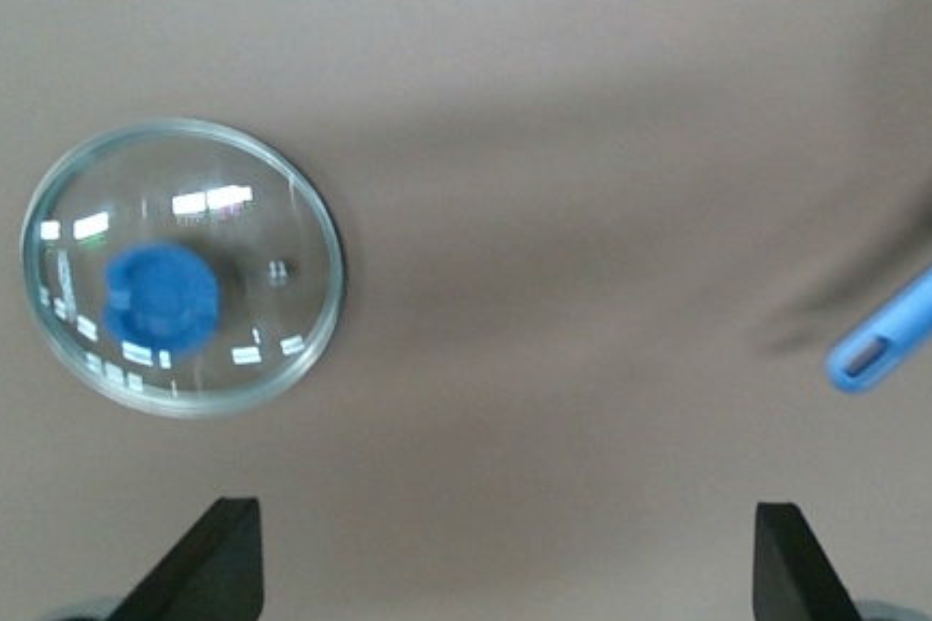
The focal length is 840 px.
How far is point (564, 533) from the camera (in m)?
0.542
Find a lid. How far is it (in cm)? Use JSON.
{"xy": [186, 268], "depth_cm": 42.3}
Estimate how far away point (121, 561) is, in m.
0.508
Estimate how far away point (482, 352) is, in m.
0.502
